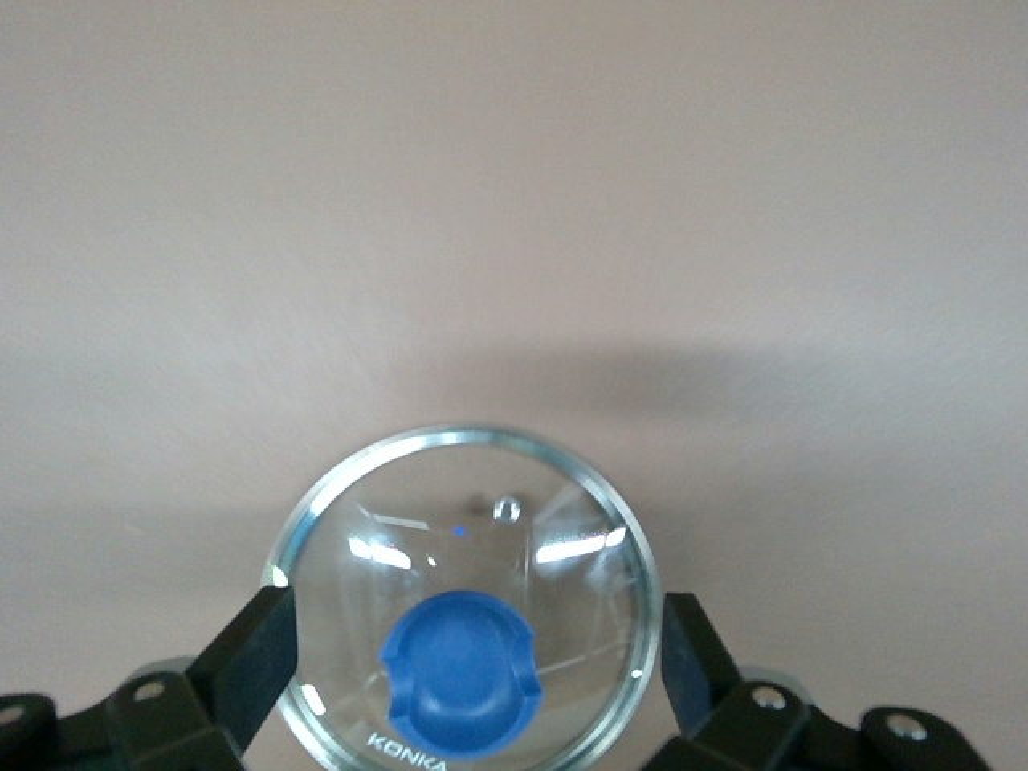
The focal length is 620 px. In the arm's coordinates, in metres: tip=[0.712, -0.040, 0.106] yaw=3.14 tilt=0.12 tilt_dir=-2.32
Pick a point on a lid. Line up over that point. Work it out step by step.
Lid: pixel (469, 571)
Where the gripper would land: (476, 535)
Offset right in the image ~ -0.003 m
Offset up in the image ~ -0.015 m
Image right, in the arm's axes = (cos(yaw), sin(yaw)) = (cos(3.14), sin(3.14)) = (-1.000, 0.002)
Image up, in the arm's axes = (-sin(yaw), cos(yaw)) = (-0.002, -1.000)
Move = offset right * image right + offset up * image up = -0.003 * (-1.000, 0.002) + (-0.015) * (-0.002, -1.000) = (0.003, 0.015) m
Target = tip + move = (0.712, -0.040) + (0.003, 0.015) = (0.715, -0.025) m
Distance to move = sqrt(0.003**2 + 0.015**2) = 0.015 m
Lined up before moving (within 0.02 m)? 0.015 < 0.02, so yes
